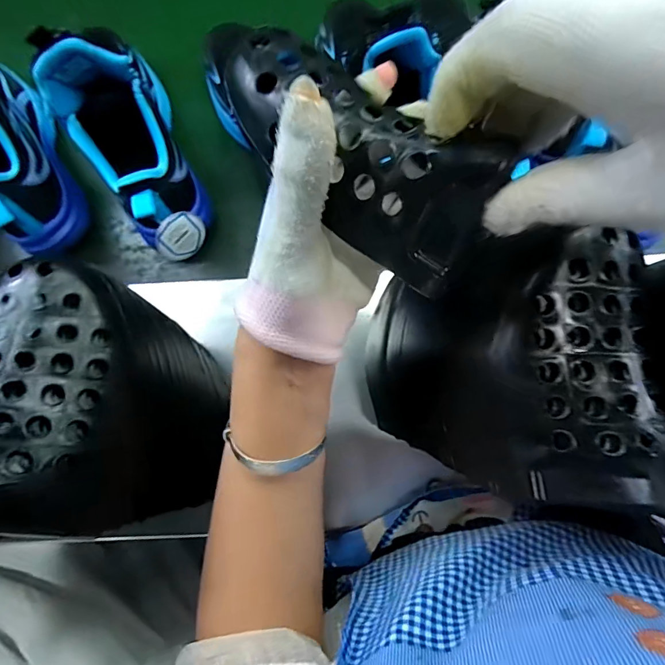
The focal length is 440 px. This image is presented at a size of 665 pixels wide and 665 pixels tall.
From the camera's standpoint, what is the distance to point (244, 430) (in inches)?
9.26

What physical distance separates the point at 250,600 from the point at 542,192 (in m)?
0.247

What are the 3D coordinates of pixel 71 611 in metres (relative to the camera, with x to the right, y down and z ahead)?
(-0.253, 0.271, 0.432)

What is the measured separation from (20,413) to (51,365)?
2.6 cm

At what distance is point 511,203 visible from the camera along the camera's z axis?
0.157m

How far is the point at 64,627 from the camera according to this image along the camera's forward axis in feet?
1.411

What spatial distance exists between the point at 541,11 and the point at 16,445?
253 millimetres

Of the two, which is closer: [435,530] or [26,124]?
[435,530]

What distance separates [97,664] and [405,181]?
52.9 centimetres

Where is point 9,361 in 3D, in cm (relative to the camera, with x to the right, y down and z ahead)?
(-15.9, 1.4, 21.8)

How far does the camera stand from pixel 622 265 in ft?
0.705

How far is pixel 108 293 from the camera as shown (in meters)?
0.249

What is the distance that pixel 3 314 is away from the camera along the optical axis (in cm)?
22.5

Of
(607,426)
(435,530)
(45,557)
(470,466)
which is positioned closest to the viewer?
(607,426)

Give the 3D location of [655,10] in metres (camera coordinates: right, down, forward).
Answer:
(0.076, -0.076, 0.105)

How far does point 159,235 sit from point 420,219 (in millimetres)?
306

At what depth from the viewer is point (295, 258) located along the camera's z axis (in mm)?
191

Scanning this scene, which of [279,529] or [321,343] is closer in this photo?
[321,343]

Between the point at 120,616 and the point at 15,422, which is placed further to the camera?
the point at 120,616

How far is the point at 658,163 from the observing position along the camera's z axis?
0.401 feet

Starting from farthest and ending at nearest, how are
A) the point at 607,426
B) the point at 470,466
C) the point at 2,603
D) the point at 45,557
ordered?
the point at 45,557
the point at 2,603
the point at 470,466
the point at 607,426

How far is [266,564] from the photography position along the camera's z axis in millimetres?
252

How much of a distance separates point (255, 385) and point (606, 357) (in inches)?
6.70
